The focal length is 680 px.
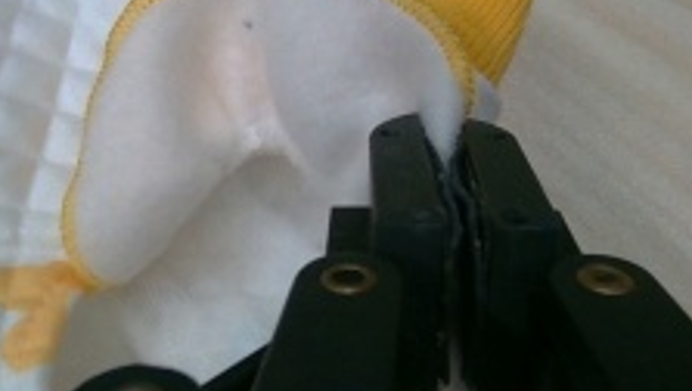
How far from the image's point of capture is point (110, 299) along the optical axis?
15.2cm

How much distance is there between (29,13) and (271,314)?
0.255 ft

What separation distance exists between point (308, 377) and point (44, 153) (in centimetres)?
8.6

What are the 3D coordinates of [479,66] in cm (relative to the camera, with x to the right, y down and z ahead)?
(2.3, -2.2, 11.2)

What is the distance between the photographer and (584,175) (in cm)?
14.9

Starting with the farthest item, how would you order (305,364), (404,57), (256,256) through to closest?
(256,256)
(404,57)
(305,364)

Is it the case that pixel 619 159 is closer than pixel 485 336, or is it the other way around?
pixel 485 336

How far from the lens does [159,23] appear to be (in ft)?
0.32

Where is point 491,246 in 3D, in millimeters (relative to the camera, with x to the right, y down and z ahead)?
(16, 6, 75)

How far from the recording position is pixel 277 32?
99mm

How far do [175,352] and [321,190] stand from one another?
0.06 m

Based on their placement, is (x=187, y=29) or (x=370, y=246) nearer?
(x=370, y=246)

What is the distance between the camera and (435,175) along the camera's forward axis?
0.282 ft

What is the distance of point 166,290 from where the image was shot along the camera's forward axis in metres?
0.15

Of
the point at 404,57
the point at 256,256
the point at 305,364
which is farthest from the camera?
the point at 256,256

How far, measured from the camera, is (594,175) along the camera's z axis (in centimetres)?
14.9

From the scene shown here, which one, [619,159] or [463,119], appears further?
[619,159]

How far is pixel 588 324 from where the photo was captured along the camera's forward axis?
0.06 m

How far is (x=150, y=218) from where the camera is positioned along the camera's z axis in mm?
106

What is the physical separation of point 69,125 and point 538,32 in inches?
4.16

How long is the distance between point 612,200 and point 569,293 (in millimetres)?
87

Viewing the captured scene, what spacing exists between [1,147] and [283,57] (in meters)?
0.05

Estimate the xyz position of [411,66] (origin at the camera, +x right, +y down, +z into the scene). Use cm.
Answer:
(0.9, -1.9, 9.6)
